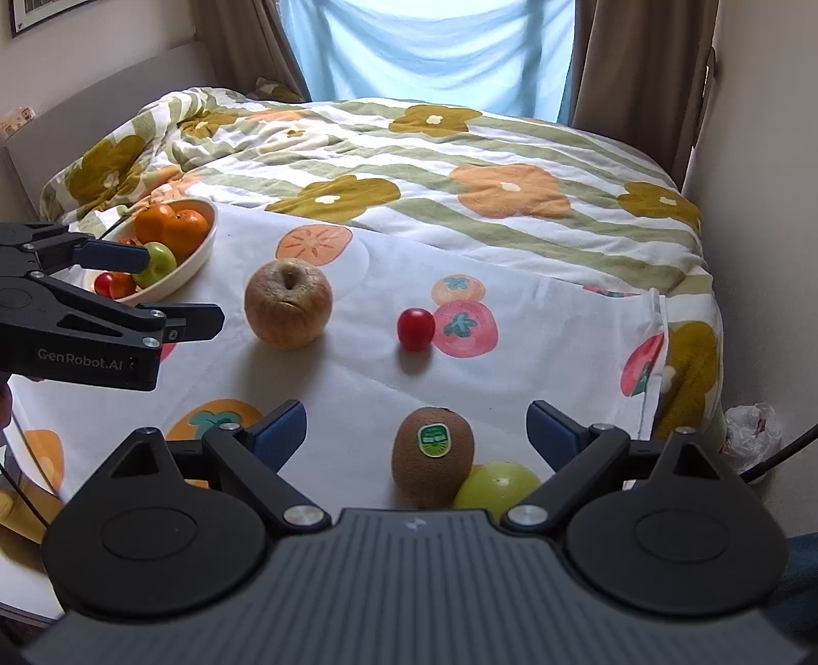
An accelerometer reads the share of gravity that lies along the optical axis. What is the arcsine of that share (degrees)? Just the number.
50
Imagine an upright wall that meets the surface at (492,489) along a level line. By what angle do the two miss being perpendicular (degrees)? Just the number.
29
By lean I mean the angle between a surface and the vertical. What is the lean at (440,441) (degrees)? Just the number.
85
